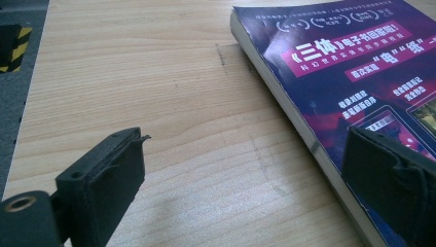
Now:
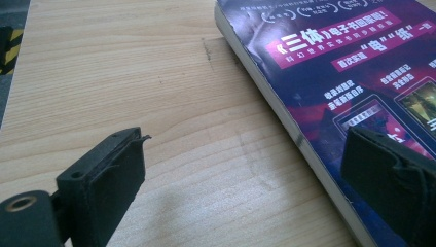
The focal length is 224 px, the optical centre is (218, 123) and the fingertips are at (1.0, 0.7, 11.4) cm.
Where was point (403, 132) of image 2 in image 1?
[416, 143]
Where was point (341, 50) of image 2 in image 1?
[355, 61]
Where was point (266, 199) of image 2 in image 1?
[280, 203]
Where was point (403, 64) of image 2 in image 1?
[415, 76]
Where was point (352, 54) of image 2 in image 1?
[364, 65]
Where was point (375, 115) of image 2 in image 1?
[388, 126]
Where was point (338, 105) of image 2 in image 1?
[352, 114]
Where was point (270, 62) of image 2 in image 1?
[286, 70]
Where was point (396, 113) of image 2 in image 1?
[408, 124]
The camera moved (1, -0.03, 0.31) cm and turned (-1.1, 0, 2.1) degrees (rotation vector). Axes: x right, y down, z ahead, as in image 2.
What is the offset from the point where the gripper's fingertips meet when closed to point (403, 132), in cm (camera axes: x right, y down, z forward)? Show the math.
In image 1: (416, 143)
Lens distortion: small
With the camera's turn undone = (416, 143) rotated by (1.1, 0, -2.1) degrees = (416, 131)
Parallax in x = 416 - 403 = 13 px
Pixels from centre = 416 - 218 = 198 px
Depth = (focal length * move right - pixels from centre * move ahead) / parallax = (224 * 1 - 198 * 0.31) / 13 = (224 - 61.38) / 13 = 162.62 / 13 = 12.5 cm
Right of the camera ≈ 10.5 cm
Down from the camera ≈ 0.5 cm
Offset = (right, down, depth) - fingertips = (10.5, 0.5, 12.5) - (1.0, 0.7, 11.4) = (9.5, -0.2, 1.1) cm
Is that point where the fingertips would close? no
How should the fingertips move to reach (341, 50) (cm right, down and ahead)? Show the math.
In image 1: (355, 61)
Lens distortion: small
With the camera's turn undone = (355, 61) rotated by (1.1, 0, -2.1) degrees = (353, 51)
Parallax in x = 353 - 341 = 12 px
Pixels from centre = 353 - 218 = 135 px
Depth = (focal length * move right - pixels from centre * move ahead) / parallax = (224 * 1 - 135 * 0.31) / 12 = (224 - 41.85) / 12 = 182.15 / 12 = 15.2 cm
Right of the camera ≈ 8.5 cm
Down from the camera ≈ -5.0 cm
Offset = (right, down, depth) - fingertips = (8.5, -5.0, 15.2) - (1.0, 0.7, 11.4) = (7.5, -5.7, 3.8) cm
Is that point where the fingertips would close? no
